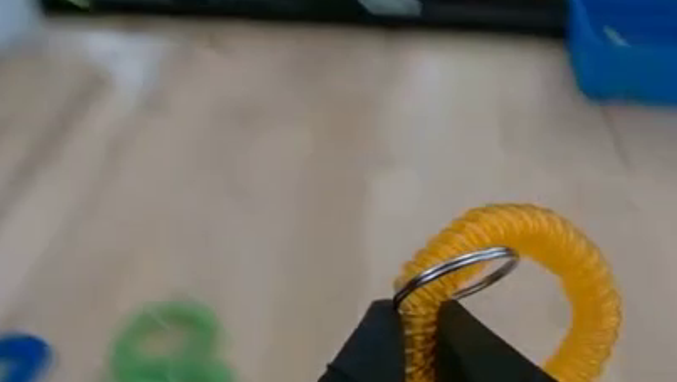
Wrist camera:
How far away from the viewer does the surface at 61,342 sit?
=> 29.0 cm
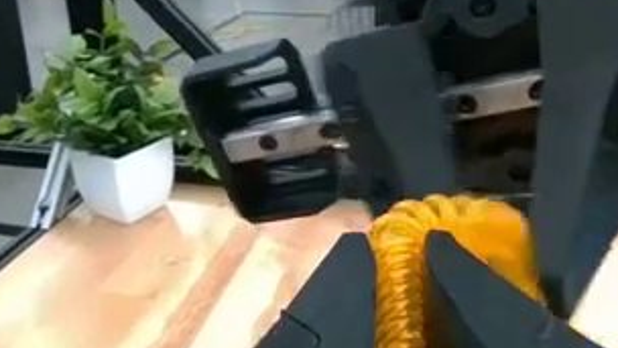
How far away from the viewer does the surface at 444,80 sit?
=> 18.2 cm
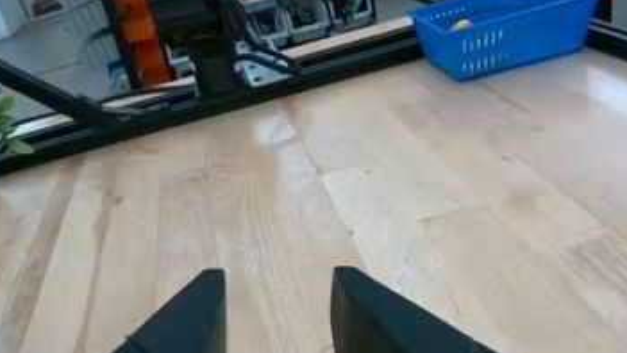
How far away from the viewer does the surface at 100,180 sit?
=> 57.1 cm
